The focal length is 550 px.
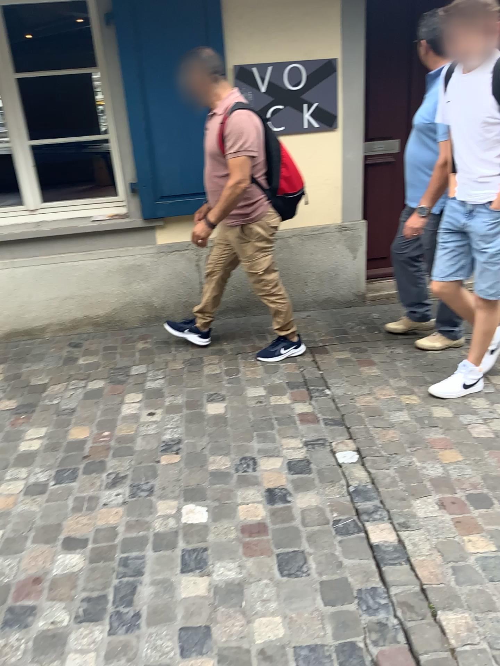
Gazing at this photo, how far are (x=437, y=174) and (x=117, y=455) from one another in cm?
177

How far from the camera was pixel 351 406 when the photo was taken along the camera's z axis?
2635mm

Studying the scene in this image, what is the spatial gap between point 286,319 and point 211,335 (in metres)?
0.53

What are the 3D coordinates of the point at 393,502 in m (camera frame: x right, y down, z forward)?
(0.52, 0.64, 2.00)

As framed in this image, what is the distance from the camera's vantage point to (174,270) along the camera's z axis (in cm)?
343

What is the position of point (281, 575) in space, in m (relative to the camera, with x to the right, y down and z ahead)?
(0.10, 0.77, 1.72)

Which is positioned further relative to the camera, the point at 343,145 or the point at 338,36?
the point at 343,145

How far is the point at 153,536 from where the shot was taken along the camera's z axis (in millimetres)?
1910

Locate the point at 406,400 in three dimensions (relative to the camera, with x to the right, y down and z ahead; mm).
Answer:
(753, 359, 2656)

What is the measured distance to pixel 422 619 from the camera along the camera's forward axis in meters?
1.55

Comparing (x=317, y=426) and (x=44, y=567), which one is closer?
(x=44, y=567)

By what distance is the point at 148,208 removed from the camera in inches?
127

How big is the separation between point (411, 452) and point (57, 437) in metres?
1.54

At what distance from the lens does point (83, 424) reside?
101 inches

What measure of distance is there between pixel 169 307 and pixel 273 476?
164 centimetres

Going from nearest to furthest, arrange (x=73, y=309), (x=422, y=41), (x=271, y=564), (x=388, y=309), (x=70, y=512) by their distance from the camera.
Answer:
(x=271, y=564), (x=70, y=512), (x=422, y=41), (x=73, y=309), (x=388, y=309)

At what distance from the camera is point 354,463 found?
2.23 metres

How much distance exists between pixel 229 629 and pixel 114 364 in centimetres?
181

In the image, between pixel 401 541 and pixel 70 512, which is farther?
pixel 70 512

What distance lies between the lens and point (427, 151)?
2721 millimetres

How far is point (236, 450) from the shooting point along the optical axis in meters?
2.34

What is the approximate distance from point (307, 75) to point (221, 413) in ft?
6.61

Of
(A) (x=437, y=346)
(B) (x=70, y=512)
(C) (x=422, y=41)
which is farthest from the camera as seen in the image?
(A) (x=437, y=346)
